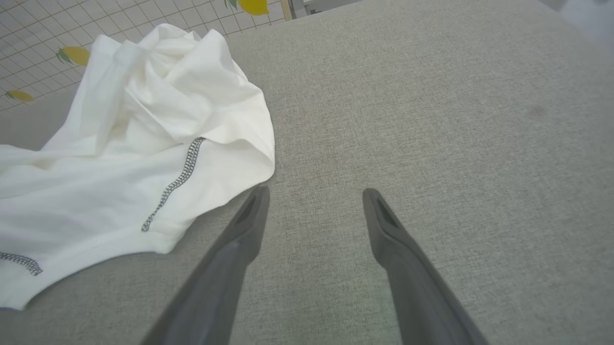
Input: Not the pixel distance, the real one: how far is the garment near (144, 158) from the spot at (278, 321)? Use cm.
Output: 14.2 centimeters
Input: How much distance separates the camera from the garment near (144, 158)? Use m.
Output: 0.167 meters
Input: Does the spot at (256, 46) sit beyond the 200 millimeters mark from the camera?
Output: Yep
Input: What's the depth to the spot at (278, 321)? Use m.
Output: 0.135 meters
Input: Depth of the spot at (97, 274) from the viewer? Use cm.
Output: 16.5 centimeters
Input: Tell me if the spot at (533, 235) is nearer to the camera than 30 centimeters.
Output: Yep
